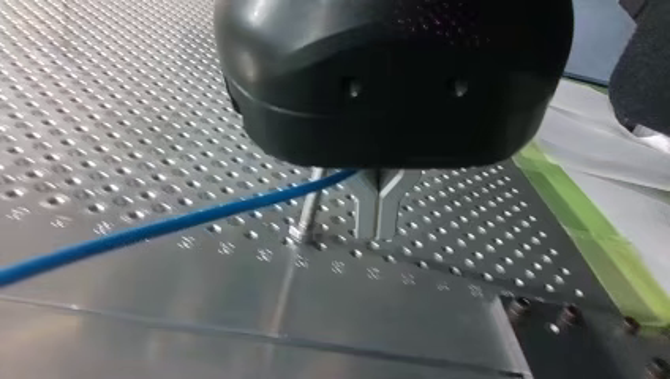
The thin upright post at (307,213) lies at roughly 10.4 inches from the camera.
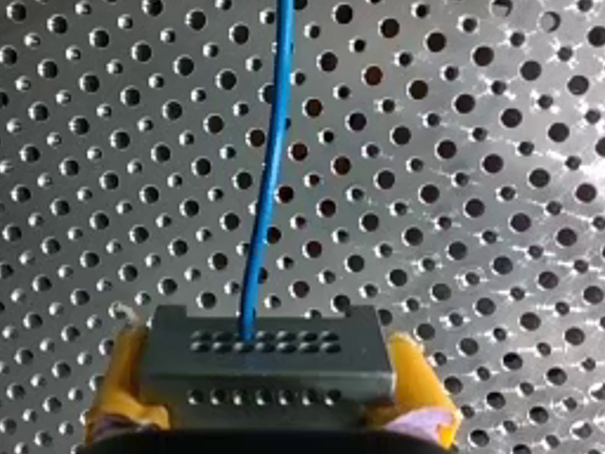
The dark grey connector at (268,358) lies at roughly 4.7 inches from the camera.
